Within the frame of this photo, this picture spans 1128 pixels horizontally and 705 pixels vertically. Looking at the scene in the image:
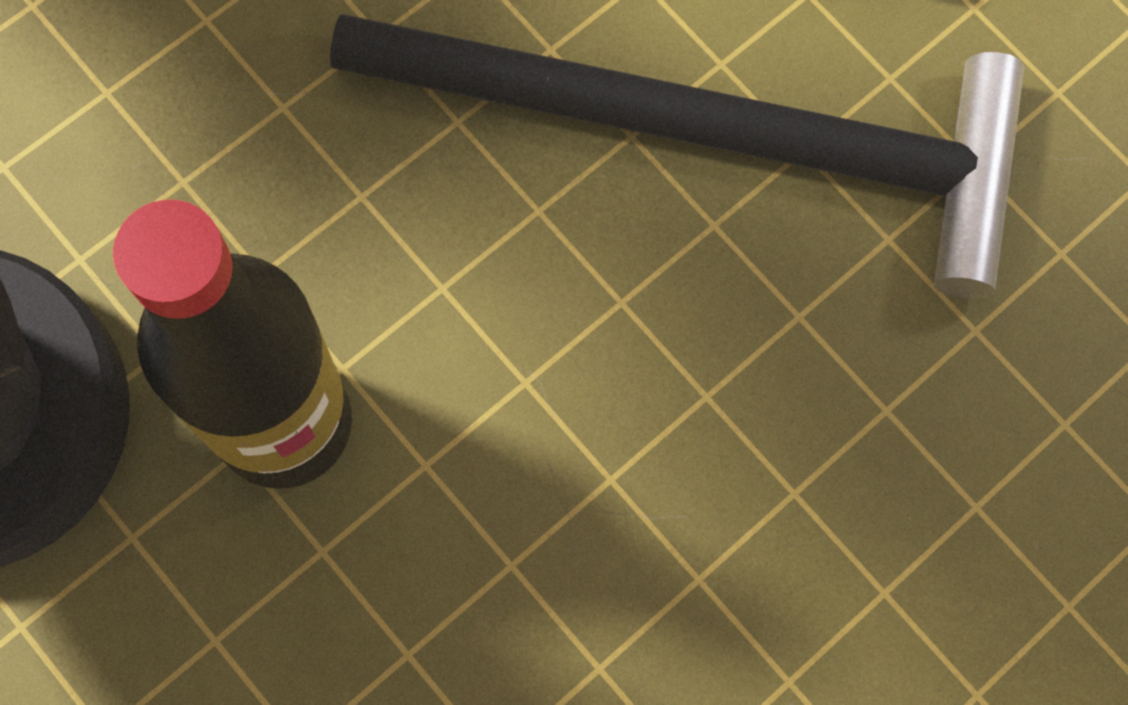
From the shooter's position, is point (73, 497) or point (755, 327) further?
point (755, 327)

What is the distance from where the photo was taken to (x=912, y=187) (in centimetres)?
65.5

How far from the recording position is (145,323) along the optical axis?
47.0cm

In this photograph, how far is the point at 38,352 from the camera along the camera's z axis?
0.593 meters

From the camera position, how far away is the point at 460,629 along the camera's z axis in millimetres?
608

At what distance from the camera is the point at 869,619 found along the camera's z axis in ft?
2.027

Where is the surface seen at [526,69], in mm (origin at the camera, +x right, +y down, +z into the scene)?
(-17, -126, 646)

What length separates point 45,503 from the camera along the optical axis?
22.76 inches

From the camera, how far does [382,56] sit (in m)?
0.647

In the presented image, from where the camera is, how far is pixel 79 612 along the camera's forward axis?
602mm

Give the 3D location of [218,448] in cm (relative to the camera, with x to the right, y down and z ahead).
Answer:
(-12.9, 3.6, 54.0)

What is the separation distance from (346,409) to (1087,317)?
13.17 inches

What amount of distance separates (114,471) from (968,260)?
37.8 centimetres

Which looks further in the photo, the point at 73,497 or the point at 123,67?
the point at 123,67

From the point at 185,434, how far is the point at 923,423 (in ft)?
1.057

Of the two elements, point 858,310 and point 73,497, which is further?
point 858,310

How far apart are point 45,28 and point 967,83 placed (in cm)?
42.4
